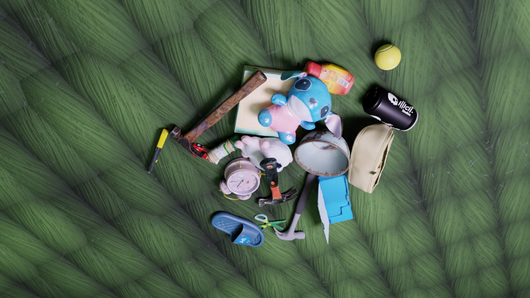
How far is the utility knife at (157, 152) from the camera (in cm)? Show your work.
Edges: (166, 129), (148, 171)
Actual span across the view ≈ 13.7 cm
Span in pixels = √((166 - 148)² + (171 - 129)²) = 46 px
Focal length ≈ 380 px
Distance from the camera = focal length · actual span / span in pixels = 380 · 13.7 / 46 = 113.2 cm
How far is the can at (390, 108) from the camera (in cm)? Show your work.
Edges: (365, 94), (415, 123)
Actual span across the view ≈ 16.4 cm
Span in pixels = √((415 - 365)² + (123 - 94)²) = 58 px
Distance from the camera = focal length · actual span / span in pixels = 380 · 16.4 / 58 = 107.4 cm
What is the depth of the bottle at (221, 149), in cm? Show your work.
Edges: (208, 160), (239, 137)
Actual span across the view ≈ 11.2 cm
Span in pixels = √((239 - 208)² + (160 - 137)²) = 39 px
Distance from the camera = focal length · actual span / span in pixels = 380 · 11.2 / 39 = 109.1 cm
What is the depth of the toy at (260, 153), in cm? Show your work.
Edges: (234, 146), (290, 150)
Actual span across the view ≈ 16.3 cm
Span in pixels = √((290 - 234)² + (150 - 146)²) = 56 px
Distance from the camera = focal length · actual span / span in pixels = 380 · 16.3 / 56 = 110.6 cm
